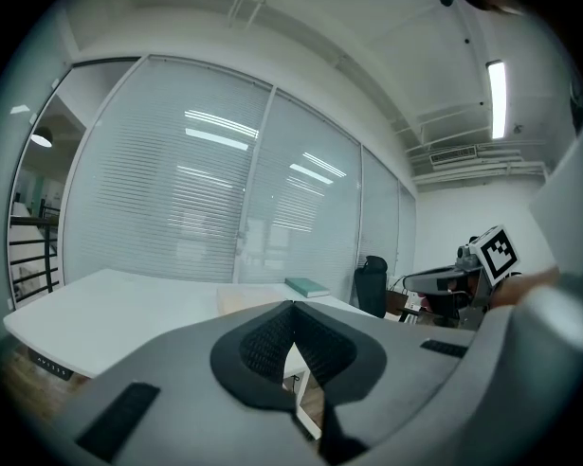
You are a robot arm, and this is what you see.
(1) Distance of the low tan slab located at (x=248, y=296) from the lens? Tell me briefly.
Solution: About 50.1 cm.
(2) Give me the depth of point (x=173, y=219). Answer in a sentence.
Solution: I'd estimate 60.2 cm.
(3) Now determine: point (x=364, y=192) or point (x=313, y=261), which is farther from the camera? Answer in a sentence.
Solution: It's point (x=364, y=192).
(4) Estimate the distance from the camera to point (x=409, y=159). Tell me briefly.
Solution: About 228.8 cm from the camera.
